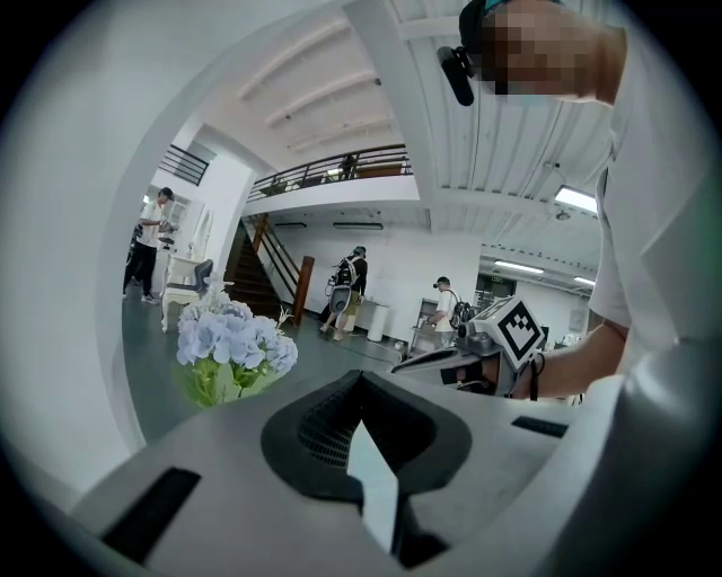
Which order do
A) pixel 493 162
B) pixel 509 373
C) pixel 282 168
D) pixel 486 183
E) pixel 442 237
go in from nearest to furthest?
pixel 509 373, pixel 493 162, pixel 486 183, pixel 442 237, pixel 282 168

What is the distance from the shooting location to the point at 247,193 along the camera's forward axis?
1.688 metres

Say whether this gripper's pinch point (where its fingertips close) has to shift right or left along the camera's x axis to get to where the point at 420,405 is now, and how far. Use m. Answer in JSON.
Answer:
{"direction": "right", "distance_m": 0.018}

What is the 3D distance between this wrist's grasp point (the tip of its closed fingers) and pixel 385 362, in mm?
2312

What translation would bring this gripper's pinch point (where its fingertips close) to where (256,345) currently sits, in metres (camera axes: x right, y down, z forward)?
(-0.119, 0.007, 0.052)

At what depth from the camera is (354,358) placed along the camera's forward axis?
207.5 cm

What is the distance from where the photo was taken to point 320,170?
3267 millimetres

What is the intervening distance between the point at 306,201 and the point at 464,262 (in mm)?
3257

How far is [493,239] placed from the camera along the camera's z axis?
2.959 m

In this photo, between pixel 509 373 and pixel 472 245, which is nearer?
pixel 509 373

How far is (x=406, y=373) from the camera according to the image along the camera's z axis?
185mm

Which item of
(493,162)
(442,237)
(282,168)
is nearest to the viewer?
(493,162)

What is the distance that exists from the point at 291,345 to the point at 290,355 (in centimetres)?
1.5

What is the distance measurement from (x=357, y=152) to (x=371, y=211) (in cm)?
128.3

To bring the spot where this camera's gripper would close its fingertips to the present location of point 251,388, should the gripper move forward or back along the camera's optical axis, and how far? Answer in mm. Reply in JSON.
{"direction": "forward", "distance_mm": 50}

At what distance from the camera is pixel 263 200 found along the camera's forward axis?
12.340 ft

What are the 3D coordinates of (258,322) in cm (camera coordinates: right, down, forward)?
(-12.6, 4.2, 19.4)

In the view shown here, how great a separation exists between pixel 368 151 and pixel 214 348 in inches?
151.43

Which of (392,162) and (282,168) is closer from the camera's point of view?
(392,162)

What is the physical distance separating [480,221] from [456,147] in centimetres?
164.2

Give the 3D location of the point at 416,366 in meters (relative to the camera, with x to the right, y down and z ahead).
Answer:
(0.068, 0.093, 0.189)

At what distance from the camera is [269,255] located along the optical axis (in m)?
3.570

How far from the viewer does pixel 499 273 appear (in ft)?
12.508

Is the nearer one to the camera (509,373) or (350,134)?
(509,373)

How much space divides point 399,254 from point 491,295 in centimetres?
312.9

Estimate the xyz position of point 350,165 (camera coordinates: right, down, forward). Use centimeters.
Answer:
(-18.8, -245.0, 290.9)

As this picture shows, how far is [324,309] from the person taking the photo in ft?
11.719
